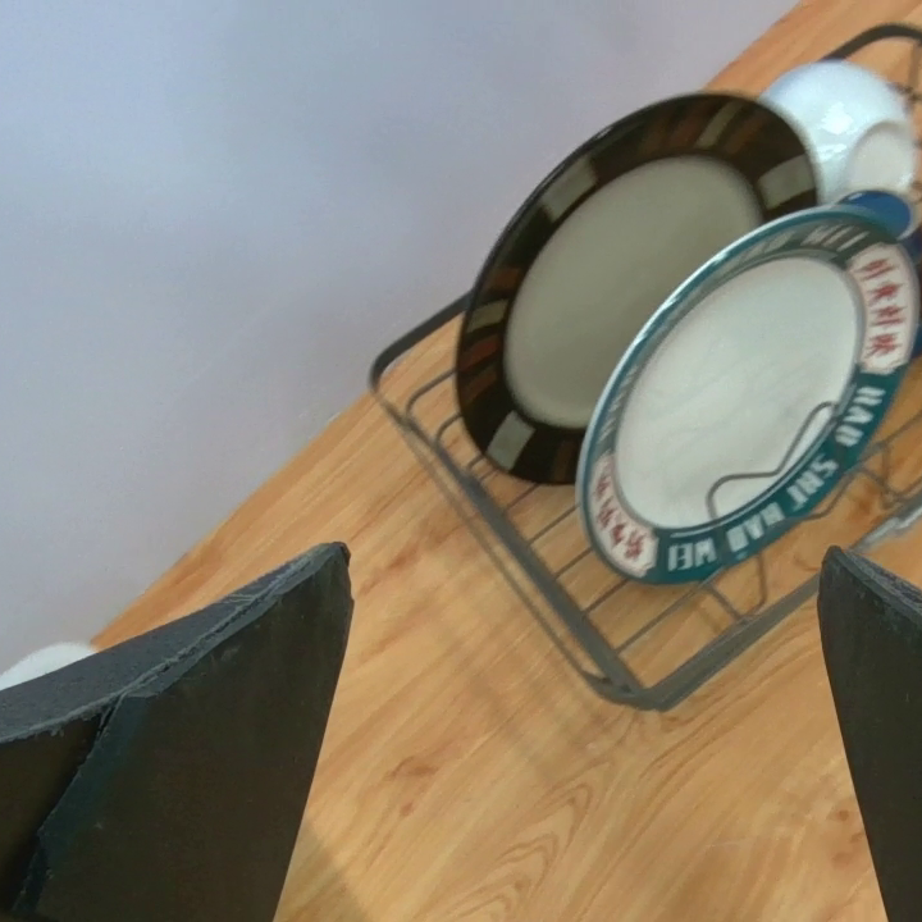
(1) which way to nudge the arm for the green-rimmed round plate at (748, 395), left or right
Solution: right
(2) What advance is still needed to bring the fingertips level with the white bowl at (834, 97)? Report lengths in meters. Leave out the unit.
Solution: 0.395
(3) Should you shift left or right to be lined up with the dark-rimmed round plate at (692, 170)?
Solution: right
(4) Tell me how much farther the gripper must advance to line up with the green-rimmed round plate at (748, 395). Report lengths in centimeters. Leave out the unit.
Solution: 20.4
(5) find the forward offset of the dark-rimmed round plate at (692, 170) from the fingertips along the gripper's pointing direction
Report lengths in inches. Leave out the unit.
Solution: 10.9
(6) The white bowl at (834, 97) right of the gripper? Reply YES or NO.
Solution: YES
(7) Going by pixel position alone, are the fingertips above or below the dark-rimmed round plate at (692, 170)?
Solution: below
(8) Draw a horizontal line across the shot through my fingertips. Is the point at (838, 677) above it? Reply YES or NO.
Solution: NO
